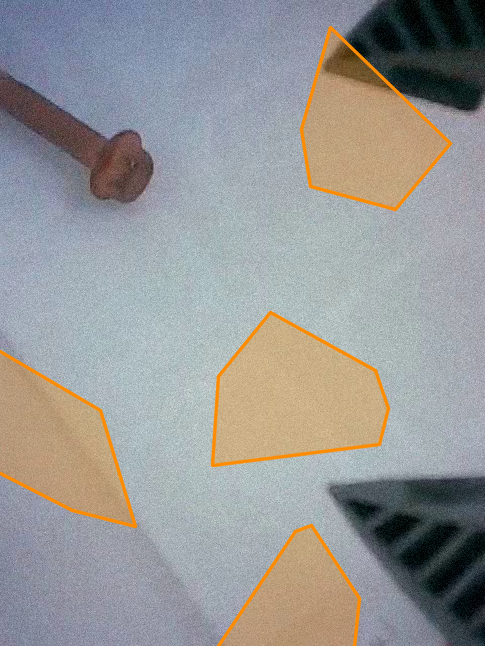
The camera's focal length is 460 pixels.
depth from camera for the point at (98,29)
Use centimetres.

23.7 cm

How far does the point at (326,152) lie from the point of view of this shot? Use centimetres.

24.2 cm

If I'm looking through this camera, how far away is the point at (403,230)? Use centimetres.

24.8 cm

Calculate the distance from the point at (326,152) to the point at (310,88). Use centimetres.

3.3 cm

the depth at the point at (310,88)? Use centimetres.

23.7 cm

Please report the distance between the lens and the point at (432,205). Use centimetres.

24.5 cm

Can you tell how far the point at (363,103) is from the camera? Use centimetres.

23.8 cm

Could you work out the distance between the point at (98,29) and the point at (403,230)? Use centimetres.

19.0 cm

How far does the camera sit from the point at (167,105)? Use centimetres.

24.2 cm

